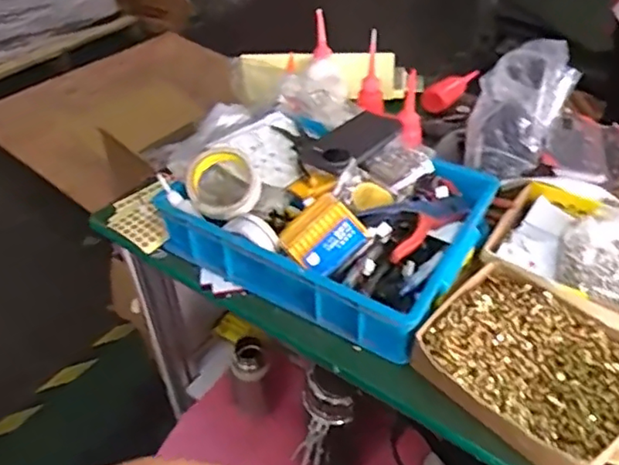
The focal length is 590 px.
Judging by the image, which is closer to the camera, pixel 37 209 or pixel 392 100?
pixel 392 100

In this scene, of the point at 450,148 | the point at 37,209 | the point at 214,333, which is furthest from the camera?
the point at 37,209

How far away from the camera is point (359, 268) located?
2.278 ft

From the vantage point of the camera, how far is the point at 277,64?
104.6 centimetres

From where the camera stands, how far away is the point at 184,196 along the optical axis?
773 millimetres

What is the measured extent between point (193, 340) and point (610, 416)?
27.44 inches

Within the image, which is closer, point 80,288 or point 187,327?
point 187,327

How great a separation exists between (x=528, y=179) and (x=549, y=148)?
62mm

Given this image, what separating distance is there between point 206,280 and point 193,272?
0.03 metres

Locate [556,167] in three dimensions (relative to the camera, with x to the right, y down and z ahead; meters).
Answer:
(0.342, -0.090, 0.807)

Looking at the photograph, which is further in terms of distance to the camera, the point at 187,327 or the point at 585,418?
the point at 187,327

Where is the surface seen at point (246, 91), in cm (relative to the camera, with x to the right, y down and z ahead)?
(-11.3, -25.6, 107.7)

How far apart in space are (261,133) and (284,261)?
25.9 cm

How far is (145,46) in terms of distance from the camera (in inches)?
107.96

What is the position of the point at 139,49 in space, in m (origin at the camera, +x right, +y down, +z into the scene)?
(-0.776, -0.838, 2.723)

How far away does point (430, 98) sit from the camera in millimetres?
1032

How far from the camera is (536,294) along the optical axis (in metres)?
0.67

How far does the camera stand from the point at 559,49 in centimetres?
75.0

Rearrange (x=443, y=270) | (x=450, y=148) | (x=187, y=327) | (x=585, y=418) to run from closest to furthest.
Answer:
(x=585, y=418) < (x=443, y=270) < (x=450, y=148) < (x=187, y=327)

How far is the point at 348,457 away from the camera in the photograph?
958mm

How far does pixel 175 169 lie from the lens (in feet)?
2.58

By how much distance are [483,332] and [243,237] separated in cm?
29.3

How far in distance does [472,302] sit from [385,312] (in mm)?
106
